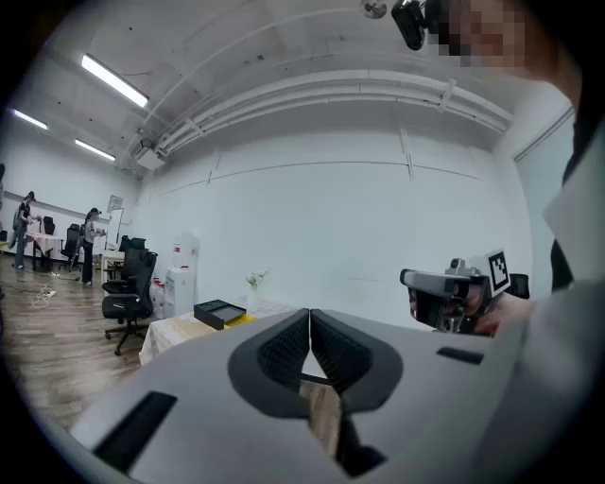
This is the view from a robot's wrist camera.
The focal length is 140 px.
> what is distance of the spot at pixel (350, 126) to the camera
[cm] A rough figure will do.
137cm
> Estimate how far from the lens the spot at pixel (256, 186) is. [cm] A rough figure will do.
152cm
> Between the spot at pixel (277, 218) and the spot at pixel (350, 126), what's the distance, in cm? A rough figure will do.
139cm
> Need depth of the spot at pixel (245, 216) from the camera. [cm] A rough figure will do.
150cm
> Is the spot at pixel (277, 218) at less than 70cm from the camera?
no
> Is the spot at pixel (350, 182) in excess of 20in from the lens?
yes
